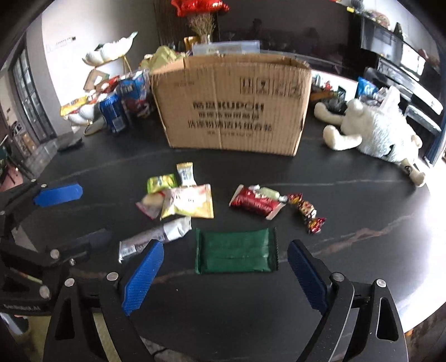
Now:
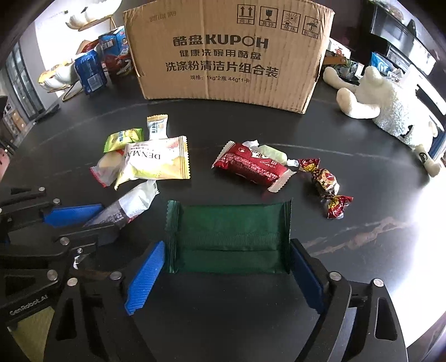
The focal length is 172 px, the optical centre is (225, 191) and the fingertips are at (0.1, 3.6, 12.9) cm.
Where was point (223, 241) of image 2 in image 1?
[230, 252]
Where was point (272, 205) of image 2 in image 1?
[262, 230]
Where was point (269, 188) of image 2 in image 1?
[266, 217]
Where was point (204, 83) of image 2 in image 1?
[218, 137]
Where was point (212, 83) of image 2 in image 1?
[224, 137]
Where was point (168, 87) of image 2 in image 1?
[190, 139]
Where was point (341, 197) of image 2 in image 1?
[318, 218]
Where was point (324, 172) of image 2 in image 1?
[305, 202]
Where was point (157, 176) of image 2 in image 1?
[193, 214]
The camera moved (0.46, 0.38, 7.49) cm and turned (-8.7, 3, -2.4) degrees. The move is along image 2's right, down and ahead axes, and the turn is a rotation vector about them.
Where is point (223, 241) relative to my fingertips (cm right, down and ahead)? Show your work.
Same point in image 1: (230, 252)
Lens distortion: too large to triangulate
Depth ≈ 10.9 cm
Right of the camera = (x - centre x) · depth / focal length = (223 - 225) · 10.9 / 172 = -0.1 cm
Down from the camera = (y - centre y) · depth / focal length = (241 - 191) · 10.9 / 172 = 3.2 cm
From the fingertips = (right, down, depth) - fingertips = (-0.1, 3.2, 10.9) - (0.1, 3.6, 12.9) = (-0.2, -0.4, -2.0) cm
Would the fingertips close on that exact spot? yes
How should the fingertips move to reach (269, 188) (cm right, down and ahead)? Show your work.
Same point in image 1: (266, 217)
Lens distortion: too large to triangulate
Depth ≈ 12.9 cm
Right of the camera = (x - centre x) · depth / focal length = (269 - 225) · 12.9 / 172 = 3.3 cm
Down from the camera = (y - centre y) · depth / focal length = (188 - 191) · 12.9 / 172 = -0.2 cm
From the fingertips = (right, down, depth) - fingertips = (3.3, -0.2, 12.9) - (0.1, 3.6, 12.9) = (3.2, -3.8, 0.0) cm
Would the fingertips close on that exact spot? no
